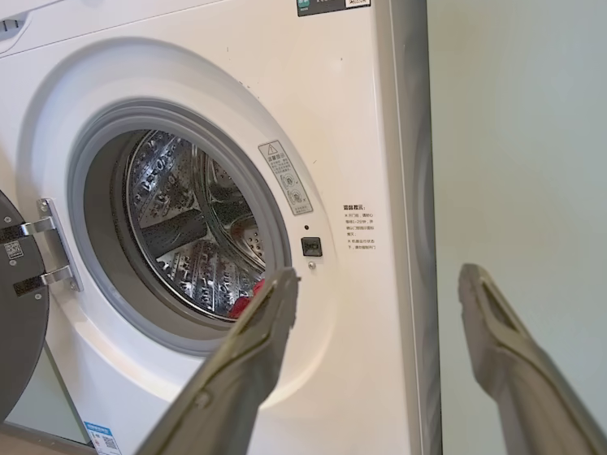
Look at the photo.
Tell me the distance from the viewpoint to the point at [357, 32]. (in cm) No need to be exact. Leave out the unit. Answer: 34
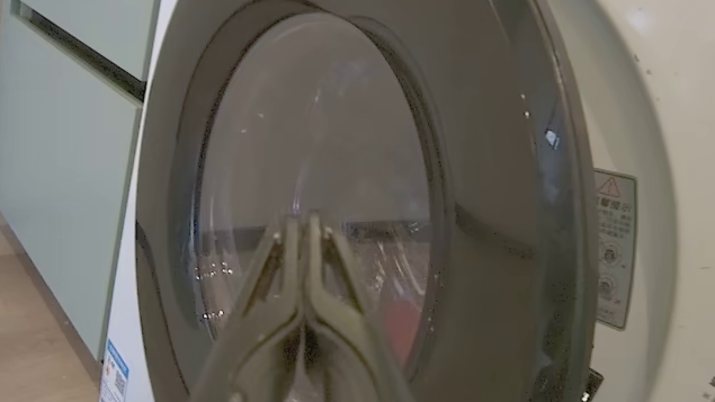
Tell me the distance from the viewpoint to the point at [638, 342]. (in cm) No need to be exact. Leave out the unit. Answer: 32
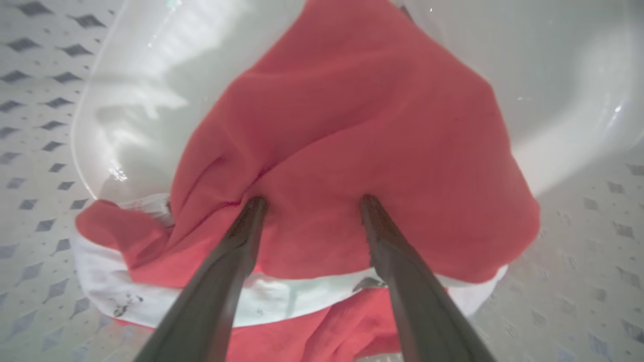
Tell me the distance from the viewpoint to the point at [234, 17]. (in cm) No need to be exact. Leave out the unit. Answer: 10
